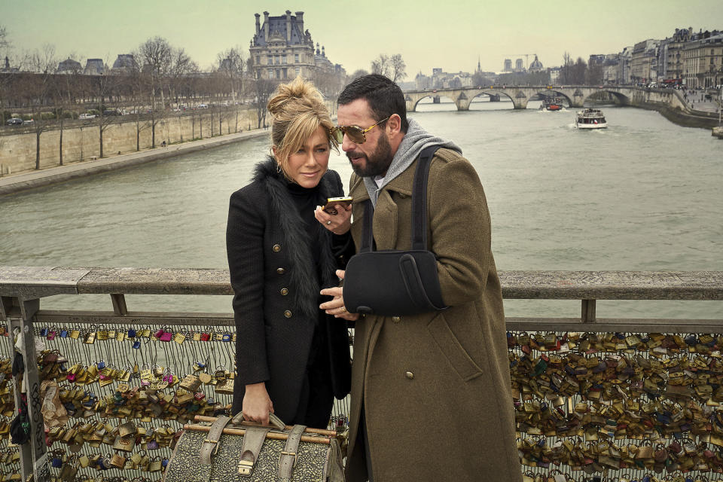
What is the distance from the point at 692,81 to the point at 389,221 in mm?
66641

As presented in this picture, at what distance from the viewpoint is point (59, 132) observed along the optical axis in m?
23.7

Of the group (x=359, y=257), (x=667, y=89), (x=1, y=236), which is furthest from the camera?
(x=667, y=89)

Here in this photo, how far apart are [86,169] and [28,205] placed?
556 centimetres

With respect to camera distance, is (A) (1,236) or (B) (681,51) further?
(B) (681,51)

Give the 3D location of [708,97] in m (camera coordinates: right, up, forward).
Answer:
(21.48, 8.89, 40.78)

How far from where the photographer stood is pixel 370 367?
1.44 meters

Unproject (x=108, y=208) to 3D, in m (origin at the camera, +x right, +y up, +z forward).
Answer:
(-6.27, 0.79, 16.28)

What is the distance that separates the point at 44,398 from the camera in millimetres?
1992

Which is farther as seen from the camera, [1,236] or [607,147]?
[607,147]

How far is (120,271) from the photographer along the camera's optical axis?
192 cm

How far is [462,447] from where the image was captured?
141 cm

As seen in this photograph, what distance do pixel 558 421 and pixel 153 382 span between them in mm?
1175

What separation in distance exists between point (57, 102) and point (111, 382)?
2865 cm

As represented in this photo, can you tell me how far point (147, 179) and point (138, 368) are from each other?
20.4 metres

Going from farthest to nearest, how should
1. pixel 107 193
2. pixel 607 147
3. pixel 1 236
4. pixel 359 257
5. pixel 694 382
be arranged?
pixel 607 147
pixel 107 193
pixel 1 236
pixel 694 382
pixel 359 257

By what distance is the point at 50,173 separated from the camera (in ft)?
68.4

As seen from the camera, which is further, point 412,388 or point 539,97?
point 539,97

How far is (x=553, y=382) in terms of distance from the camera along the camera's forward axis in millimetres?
1797

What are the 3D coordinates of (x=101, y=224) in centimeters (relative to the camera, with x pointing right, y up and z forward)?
(-574, 37, 1452)

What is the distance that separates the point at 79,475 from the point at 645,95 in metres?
53.2

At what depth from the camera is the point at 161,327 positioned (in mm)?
1905

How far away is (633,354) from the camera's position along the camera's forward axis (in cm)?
176
